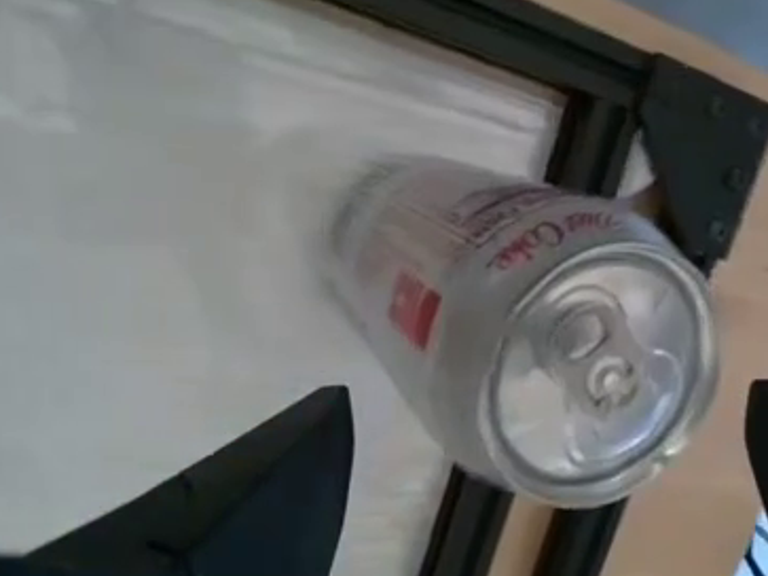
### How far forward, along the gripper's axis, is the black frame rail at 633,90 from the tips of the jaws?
roughly 15.1 cm

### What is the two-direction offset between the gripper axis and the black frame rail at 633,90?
right by 4.0 cm, up by 4.4 cm

